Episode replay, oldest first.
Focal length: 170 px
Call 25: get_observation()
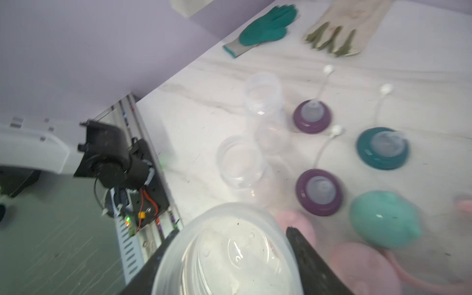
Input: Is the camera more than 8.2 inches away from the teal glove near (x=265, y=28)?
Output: yes
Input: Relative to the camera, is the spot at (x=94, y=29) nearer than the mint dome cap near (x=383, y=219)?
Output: no
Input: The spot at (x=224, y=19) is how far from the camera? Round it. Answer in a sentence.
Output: The spot at (x=224, y=19) lies at roughly 21 inches from the camera.
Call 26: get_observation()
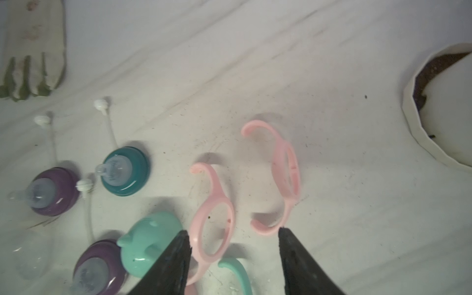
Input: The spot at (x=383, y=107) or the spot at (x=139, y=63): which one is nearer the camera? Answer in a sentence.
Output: Between the spot at (x=383, y=107) and the spot at (x=139, y=63), the one that comes first in depth is the spot at (x=383, y=107).
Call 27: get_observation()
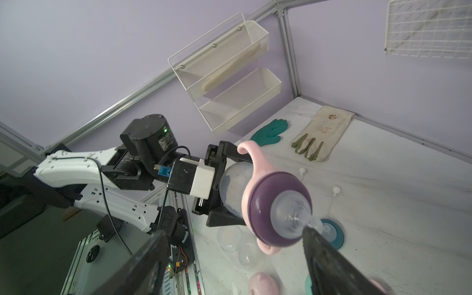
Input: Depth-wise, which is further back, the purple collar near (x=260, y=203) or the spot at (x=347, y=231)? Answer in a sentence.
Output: Seen from the camera, of the purple collar near (x=260, y=203) and the spot at (x=347, y=231) the further one is the spot at (x=347, y=231).
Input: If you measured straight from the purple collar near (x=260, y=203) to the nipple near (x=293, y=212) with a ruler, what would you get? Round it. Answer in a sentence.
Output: The purple collar near (x=260, y=203) and the nipple near (x=293, y=212) sit about 1 inch from each other.
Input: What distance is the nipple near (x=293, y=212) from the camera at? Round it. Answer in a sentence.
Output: The nipple near (x=293, y=212) is at a depth of 5 inches.
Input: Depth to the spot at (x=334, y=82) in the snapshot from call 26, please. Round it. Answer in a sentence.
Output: Looking through the camera, the spot at (x=334, y=82) in the snapshot from call 26 is about 10 inches away.
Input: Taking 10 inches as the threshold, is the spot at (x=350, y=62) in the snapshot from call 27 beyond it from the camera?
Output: yes
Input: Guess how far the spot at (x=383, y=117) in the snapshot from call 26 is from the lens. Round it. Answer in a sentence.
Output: Looking through the camera, the spot at (x=383, y=117) in the snapshot from call 26 is about 9 inches away.
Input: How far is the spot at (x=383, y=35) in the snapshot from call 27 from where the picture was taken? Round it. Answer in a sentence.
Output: The estimated depth of the spot at (x=383, y=35) in the snapshot from call 27 from the camera is 17 inches.
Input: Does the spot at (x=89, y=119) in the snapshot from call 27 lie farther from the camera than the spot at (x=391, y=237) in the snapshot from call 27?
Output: yes
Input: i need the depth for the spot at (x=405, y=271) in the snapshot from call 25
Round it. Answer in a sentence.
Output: The image puts the spot at (x=405, y=271) in the snapshot from call 25 at a depth of 8 inches.
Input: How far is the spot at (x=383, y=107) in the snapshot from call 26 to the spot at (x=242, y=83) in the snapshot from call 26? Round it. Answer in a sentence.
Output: The spot at (x=242, y=83) in the snapshot from call 26 lies at a distance from the spot at (x=383, y=107) in the snapshot from call 26 of about 8 inches.
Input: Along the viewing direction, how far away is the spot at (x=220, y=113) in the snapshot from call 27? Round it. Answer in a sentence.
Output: The spot at (x=220, y=113) in the snapshot from call 27 lies at roughly 29 inches from the camera.
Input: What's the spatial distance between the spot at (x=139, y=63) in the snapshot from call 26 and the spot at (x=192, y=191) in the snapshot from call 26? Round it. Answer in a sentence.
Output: Between the spot at (x=139, y=63) in the snapshot from call 26 and the spot at (x=192, y=191) in the snapshot from call 26, the distance is 9 inches.
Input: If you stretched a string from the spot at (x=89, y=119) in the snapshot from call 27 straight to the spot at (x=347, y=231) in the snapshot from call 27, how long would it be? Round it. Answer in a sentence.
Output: Taking depth into account, the spot at (x=89, y=119) in the snapshot from call 27 and the spot at (x=347, y=231) in the snapshot from call 27 are 34 inches apart.
